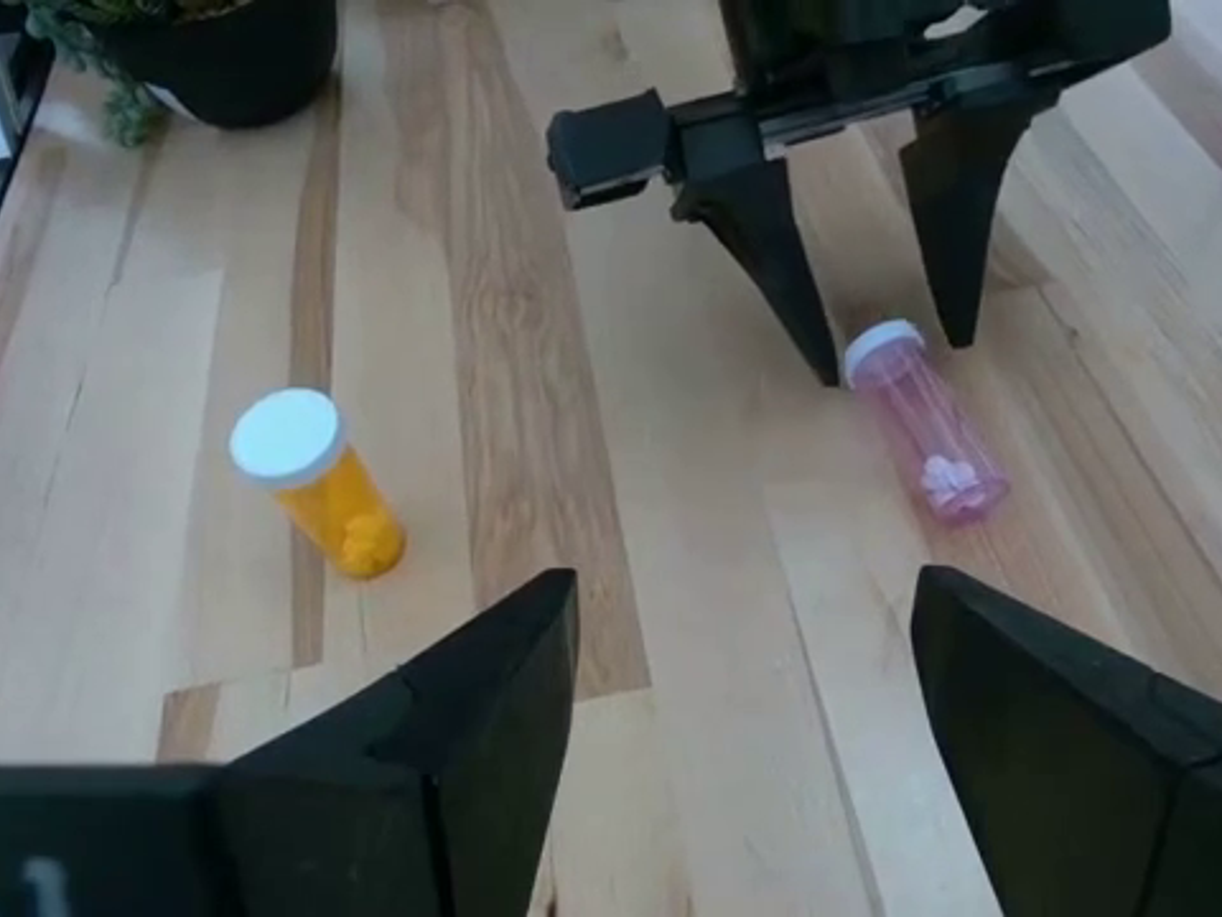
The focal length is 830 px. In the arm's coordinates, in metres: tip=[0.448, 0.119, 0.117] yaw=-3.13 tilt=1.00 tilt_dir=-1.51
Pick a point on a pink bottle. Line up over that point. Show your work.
Pink bottle: pixel (953, 475)
Spot straight below the gripper: (756, 823)
Offset right in the picture: about 0.065 m
Offset up in the picture: about 0.095 m
Picture right, in the arm's axes = (cos(yaw), sin(yaw)) = (cos(-3.13), sin(-3.13)) = (-1.000, -0.012)
Picture up, in the arm's axes = (-sin(yaw), cos(yaw)) = (0.012, -1.000)
Move = offset right * picture right + offset up * picture up = 0.065 * (-1.000, -0.012) + 0.095 * (0.012, -1.000) = (-0.064, -0.096) m
Goal = tip + move = (0.448, 0.119) + (-0.064, -0.096) = (0.384, 0.023) m
Distance to move = sqrt((-0.064)^2 + (-0.096)^2) = 0.115 m
Lined up to begin with (within 0.02 m)? 0.115 >= 0.02, so no
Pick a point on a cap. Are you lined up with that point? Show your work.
Cap: pixel (286, 444)
Spot straight below the gripper: (756, 823)
Offset right in the picture: about -0.109 m
Offset up in the picture: about 0.071 m
Picture right, in the arm's axes = (cos(yaw), sin(yaw)) = (cos(-3.13), sin(-3.13)) = (-1.000, -0.012)
Picture up, in the arm's axes = (-sin(yaw), cos(yaw)) = (0.012, -1.000)
Move = offset right * picture right + offset up * picture up = -0.109 * (-1.000, -0.012) + 0.071 * (0.012, -1.000) = (0.110, -0.070) m
Goal = tip + move = (0.448, 0.119) + (0.110, -0.070) = (0.558, 0.049) m
Distance to move = sqrt(0.110^2 + (-0.070)^2) = 0.130 m
Lined up (within 0.02 m)? 0.130 >= 0.02, so no
